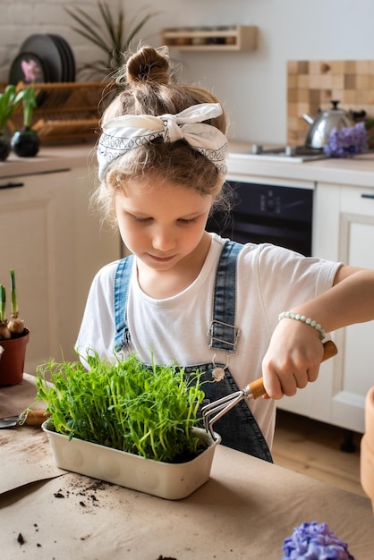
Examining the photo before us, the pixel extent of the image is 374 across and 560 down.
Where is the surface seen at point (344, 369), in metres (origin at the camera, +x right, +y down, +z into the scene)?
(0.57, 0.33, 2.87)

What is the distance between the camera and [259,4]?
11.8 feet

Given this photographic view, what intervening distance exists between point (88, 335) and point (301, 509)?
2.29 feet

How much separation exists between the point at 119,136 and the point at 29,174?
177 centimetres

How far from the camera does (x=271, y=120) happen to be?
145 inches

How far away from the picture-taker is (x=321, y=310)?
3.67ft

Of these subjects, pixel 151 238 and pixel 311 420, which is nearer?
pixel 151 238

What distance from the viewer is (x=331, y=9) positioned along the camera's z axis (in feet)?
11.0

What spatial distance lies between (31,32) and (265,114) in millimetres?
1149

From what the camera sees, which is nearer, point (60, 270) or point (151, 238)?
point (151, 238)

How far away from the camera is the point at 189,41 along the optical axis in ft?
12.5

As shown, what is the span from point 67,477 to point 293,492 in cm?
29

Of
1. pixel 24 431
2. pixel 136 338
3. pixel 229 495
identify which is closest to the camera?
pixel 229 495

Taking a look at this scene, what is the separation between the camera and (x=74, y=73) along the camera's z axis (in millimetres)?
3574

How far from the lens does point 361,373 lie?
2.84 metres

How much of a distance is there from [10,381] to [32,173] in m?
1.73

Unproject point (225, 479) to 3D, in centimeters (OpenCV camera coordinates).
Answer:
(5, 26, 101)

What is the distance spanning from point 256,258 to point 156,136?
0.31m

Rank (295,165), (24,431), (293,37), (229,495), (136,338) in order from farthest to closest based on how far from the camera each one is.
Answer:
(293,37), (295,165), (136,338), (24,431), (229,495)

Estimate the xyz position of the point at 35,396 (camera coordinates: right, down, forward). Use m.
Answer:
(-0.26, 0.20, 1.34)

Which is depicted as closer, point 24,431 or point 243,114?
point 24,431

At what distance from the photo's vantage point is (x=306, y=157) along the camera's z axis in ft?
9.68

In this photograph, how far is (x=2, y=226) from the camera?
2.90 meters
